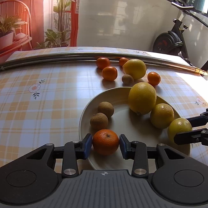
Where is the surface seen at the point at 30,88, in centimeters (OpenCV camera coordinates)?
(-17.3, -3.7, 24.4)

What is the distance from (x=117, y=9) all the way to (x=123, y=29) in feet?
0.94

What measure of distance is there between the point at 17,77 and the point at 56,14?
788mm

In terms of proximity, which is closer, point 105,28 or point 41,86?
point 41,86

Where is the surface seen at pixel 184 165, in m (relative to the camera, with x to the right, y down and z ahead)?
(0.050, 0.037, 0.054)

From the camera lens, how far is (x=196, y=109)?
270mm

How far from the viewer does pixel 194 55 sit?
98.3cm

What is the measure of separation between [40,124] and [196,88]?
501mm

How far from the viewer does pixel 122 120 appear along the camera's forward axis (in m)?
0.21

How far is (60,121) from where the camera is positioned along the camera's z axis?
200 millimetres

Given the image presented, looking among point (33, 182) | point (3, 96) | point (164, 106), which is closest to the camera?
point (33, 182)

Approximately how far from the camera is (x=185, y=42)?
3.444 feet

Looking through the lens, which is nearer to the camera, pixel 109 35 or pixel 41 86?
pixel 41 86

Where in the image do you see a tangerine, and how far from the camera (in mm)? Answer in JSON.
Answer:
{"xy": [105, 142], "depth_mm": 137}

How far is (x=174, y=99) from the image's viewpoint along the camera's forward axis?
28.3 cm

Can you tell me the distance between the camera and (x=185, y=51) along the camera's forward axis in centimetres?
88.0

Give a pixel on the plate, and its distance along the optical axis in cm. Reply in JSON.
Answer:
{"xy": [120, 97], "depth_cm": 23.6}

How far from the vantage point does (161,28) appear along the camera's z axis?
123.2 cm

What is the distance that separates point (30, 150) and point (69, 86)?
162 millimetres
